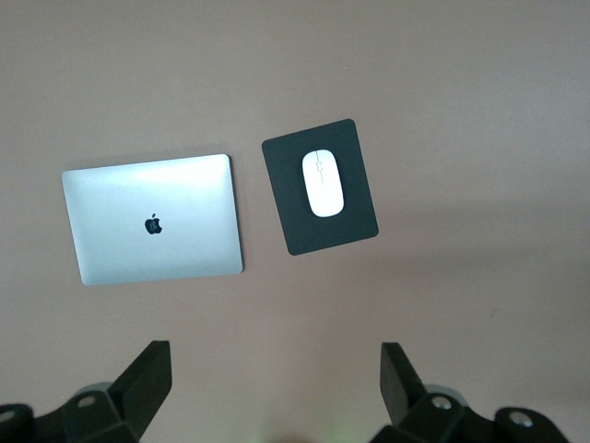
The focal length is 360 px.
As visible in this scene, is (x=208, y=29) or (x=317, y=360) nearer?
(x=208, y=29)

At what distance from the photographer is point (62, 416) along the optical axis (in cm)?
10.0

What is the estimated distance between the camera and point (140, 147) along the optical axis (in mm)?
622

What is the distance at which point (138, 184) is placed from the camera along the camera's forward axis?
2.048ft

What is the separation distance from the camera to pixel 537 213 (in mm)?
614

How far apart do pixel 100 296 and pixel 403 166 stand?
0.600 metres

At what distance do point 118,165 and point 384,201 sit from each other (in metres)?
0.472

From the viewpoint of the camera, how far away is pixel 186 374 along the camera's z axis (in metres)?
0.682

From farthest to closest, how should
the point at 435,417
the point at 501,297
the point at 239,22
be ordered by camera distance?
1. the point at 501,297
2. the point at 239,22
3. the point at 435,417

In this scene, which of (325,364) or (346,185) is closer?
(346,185)

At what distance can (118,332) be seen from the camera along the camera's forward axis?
0.674 meters

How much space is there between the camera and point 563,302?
0.636 metres

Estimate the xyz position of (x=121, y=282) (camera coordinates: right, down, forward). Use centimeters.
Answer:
(-32.5, 10.6, 65.4)

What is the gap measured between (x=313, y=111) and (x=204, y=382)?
542 mm

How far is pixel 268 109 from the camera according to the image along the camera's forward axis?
605 millimetres

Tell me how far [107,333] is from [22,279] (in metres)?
0.187

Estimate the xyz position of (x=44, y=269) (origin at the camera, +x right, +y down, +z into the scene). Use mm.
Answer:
(-473, 83, 661)

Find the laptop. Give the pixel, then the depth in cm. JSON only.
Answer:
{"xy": [152, 220], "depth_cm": 63.2}
